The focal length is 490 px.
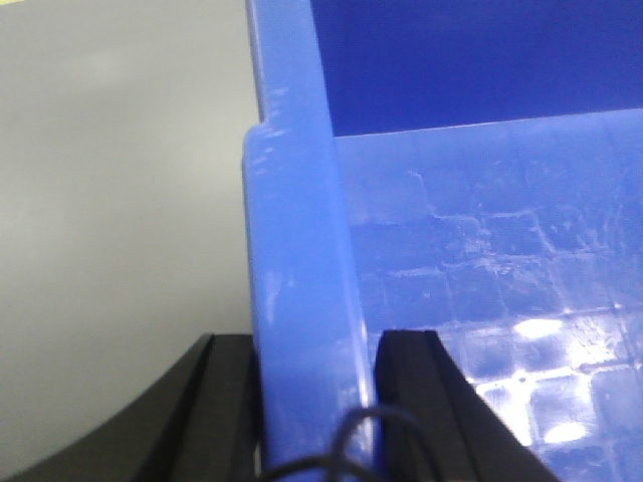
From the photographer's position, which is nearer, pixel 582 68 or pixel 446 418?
pixel 446 418

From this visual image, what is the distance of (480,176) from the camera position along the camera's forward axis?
0.982 feet

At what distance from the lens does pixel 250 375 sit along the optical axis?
0.295 ft

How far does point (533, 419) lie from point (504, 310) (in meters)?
0.055

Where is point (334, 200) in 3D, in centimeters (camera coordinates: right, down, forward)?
(0.5, -0.4, 10.2)

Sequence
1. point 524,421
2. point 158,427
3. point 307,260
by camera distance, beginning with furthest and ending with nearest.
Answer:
point 524,421 → point 307,260 → point 158,427

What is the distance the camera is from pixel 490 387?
0.864ft

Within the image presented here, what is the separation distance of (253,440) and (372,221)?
0.212 metres

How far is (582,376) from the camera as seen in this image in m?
0.261

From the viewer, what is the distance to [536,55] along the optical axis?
0.263m

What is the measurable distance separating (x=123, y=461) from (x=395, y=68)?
22.5cm

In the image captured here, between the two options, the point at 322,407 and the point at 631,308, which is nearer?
the point at 322,407

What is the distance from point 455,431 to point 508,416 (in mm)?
212

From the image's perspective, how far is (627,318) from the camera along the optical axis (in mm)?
282

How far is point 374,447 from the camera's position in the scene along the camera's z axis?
0.276 ft

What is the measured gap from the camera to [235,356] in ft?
0.310

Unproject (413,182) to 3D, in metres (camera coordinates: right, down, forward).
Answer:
(0.063, -0.023, 0.297)
